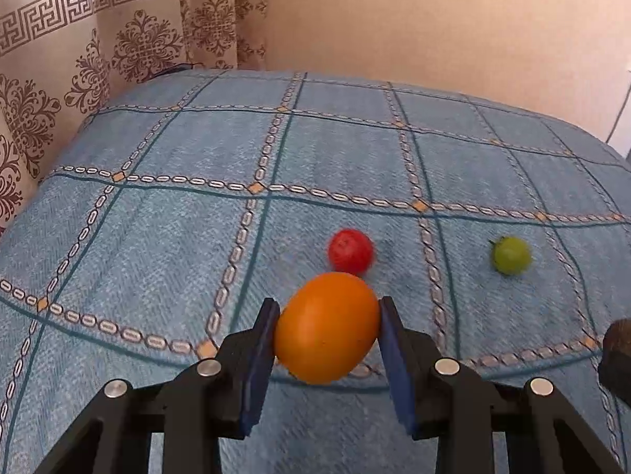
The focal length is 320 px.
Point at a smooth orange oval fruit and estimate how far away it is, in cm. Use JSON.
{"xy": [325, 327], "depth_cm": 9.9}
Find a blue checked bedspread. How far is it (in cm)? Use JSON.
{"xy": [174, 245], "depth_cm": 19.0}
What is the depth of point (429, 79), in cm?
100.8
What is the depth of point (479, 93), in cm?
101.4
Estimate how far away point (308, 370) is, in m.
0.10
